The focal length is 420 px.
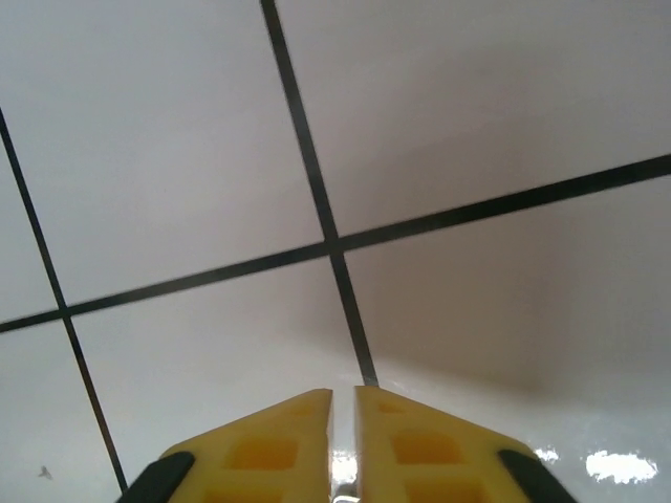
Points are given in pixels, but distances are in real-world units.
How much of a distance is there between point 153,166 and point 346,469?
3.99 inches

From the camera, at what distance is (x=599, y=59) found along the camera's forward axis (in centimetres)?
8.0

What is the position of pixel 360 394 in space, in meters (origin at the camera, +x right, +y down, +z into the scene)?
(0.005, 0.029, 0.086)

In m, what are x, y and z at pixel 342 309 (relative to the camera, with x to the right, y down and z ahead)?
(0.002, 0.014, 0.107)

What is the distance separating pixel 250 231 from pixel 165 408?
0.221 ft

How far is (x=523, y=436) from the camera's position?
98mm

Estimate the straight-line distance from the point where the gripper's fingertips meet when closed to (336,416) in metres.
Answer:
0.022

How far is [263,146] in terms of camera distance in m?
0.106

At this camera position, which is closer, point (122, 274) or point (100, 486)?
point (122, 274)

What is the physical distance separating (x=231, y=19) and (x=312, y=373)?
0.094 m

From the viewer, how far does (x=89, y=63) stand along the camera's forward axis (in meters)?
0.118

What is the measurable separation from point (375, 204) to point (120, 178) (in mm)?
78

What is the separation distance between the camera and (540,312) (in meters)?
0.092

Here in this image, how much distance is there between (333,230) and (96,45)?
87 millimetres

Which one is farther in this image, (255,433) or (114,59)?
(114,59)

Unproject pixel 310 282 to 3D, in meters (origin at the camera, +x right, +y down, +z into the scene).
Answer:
(-0.006, 0.007, 0.108)

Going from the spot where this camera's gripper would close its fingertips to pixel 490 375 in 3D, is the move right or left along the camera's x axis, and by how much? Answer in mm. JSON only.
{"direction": "right", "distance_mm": 35}

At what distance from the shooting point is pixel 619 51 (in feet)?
0.259

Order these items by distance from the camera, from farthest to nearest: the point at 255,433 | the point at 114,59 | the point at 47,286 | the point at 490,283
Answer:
the point at 47,286 → the point at 114,59 → the point at 490,283 → the point at 255,433

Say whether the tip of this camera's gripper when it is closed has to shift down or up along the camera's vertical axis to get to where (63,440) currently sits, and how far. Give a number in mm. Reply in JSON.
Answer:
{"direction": "down", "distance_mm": 34}

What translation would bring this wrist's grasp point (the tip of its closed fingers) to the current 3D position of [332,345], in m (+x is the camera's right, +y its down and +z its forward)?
(-0.003, -0.011, 0.016)

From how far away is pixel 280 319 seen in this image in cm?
11.3

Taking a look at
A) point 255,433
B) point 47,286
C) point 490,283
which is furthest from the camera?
point 47,286

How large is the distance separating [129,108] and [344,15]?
6.6 centimetres

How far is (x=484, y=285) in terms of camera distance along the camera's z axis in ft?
0.310

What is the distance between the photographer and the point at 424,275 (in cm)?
9.8

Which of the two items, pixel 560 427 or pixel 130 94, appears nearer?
pixel 560 427
